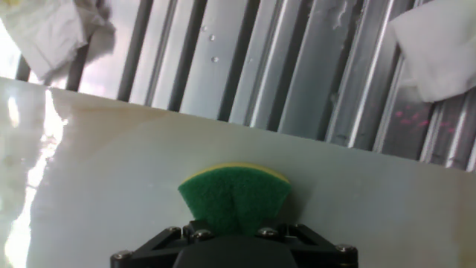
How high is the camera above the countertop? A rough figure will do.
10 in

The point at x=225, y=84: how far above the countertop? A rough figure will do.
0 in

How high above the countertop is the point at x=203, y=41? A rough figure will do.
0 in

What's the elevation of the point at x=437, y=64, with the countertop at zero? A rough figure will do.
1 in

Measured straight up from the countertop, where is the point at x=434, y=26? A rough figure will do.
1 in

